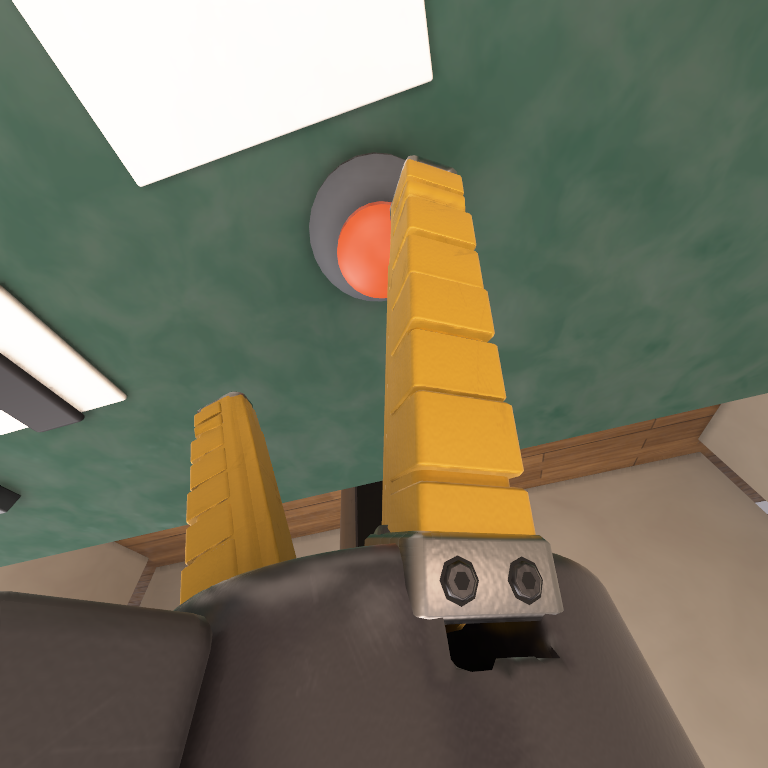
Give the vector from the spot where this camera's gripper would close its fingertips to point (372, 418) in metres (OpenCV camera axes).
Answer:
(-0.005, 0.046, 0.191)

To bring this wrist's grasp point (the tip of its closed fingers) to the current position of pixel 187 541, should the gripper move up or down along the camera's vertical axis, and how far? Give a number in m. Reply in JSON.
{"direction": "down", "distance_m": 0.054}

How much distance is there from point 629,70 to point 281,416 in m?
0.353

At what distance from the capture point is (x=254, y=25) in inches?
5.73

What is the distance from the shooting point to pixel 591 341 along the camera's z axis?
0.289 meters

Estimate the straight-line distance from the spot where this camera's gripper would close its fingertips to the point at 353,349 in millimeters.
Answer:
135

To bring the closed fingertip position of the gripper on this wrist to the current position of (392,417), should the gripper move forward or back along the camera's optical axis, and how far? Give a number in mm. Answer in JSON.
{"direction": "back", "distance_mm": 82}

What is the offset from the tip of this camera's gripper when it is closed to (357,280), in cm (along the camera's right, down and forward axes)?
(-0.8, -5.2, 3.9)

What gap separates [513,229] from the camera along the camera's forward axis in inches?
8.59

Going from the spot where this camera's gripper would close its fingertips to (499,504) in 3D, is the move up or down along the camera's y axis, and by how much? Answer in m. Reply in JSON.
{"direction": "down", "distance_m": 0.025}

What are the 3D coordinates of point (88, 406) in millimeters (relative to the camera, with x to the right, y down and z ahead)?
(-271, 21, 280)

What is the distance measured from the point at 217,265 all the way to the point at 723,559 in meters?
2.326

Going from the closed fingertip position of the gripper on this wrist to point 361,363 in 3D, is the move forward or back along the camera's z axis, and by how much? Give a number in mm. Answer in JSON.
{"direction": "forward", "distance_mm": 142}

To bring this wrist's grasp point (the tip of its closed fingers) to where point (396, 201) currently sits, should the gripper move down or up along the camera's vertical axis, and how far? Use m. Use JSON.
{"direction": "up", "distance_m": 0.042}

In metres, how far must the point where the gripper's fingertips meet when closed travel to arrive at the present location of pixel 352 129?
0.142

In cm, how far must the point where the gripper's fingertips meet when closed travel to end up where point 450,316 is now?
8.7

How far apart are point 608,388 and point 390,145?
0.321 m

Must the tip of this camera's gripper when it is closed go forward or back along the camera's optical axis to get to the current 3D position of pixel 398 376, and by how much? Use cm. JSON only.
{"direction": "back", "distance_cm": 8.4}

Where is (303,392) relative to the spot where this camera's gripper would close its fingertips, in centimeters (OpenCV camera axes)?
(-7.2, 1.7, 15.9)

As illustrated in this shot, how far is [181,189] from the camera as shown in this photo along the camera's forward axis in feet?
0.613
